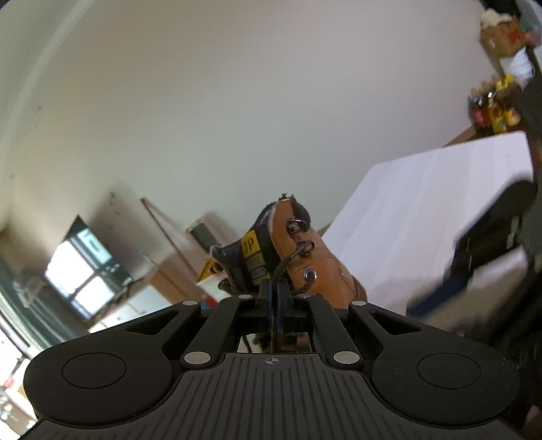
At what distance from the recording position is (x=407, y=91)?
147.4cm

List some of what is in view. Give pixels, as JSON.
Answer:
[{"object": "uppermost hook", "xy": [297, 225]}, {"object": "dark lace", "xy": [286, 262]}]

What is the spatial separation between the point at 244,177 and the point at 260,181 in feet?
0.40

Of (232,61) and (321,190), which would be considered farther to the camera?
(321,190)

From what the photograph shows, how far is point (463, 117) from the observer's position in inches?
58.92

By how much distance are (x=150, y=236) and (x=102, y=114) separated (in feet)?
3.72

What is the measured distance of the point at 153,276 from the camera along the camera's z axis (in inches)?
74.05

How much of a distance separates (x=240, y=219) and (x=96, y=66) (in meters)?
1.83

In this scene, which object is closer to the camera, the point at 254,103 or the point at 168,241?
the point at 254,103

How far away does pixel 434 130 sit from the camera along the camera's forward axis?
5.172 feet

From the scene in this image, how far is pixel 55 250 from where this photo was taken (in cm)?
218.3

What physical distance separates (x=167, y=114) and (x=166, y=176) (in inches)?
18.53

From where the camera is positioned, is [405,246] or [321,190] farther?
[321,190]

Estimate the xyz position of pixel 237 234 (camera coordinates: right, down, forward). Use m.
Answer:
(-0.281, 0.067, 1.985)

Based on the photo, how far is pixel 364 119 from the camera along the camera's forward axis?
5.222 feet

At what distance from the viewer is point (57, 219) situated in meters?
2.01

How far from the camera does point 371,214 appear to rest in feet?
1.53

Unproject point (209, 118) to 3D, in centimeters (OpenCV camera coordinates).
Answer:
(-44.5, -74.6, 162.3)
